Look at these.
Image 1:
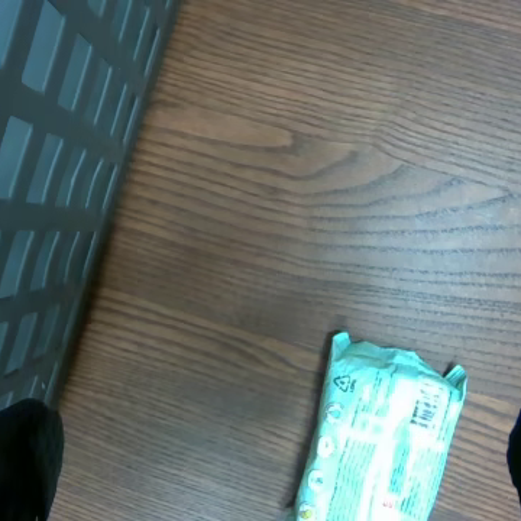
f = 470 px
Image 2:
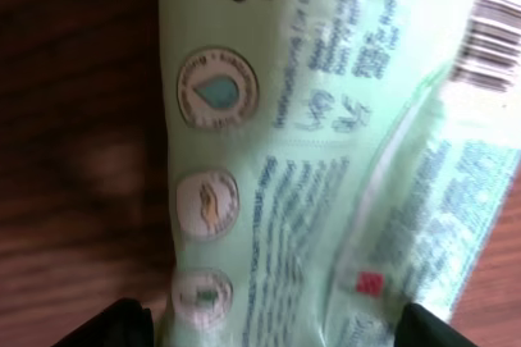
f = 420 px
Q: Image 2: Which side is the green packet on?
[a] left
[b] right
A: b
